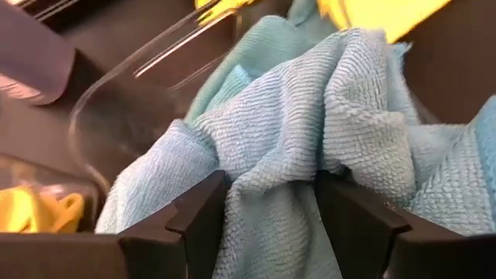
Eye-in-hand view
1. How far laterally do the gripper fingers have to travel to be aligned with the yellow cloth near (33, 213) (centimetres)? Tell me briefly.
18.5 centimetres left, more or less.
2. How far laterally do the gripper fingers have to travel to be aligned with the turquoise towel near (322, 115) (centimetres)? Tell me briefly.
1.7 centimetres right, more or less.
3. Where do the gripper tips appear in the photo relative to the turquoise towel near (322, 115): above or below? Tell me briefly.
In the photo, the gripper tips are below the turquoise towel near (322, 115).
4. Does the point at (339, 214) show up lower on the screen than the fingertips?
Yes.
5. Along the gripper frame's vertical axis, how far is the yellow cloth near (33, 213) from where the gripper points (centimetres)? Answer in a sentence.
Move the gripper 6.7 centimetres down.
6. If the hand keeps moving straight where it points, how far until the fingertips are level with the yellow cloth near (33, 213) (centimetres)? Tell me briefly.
7.1 centimetres or so.
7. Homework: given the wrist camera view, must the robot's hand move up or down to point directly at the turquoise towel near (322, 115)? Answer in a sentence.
It's up.
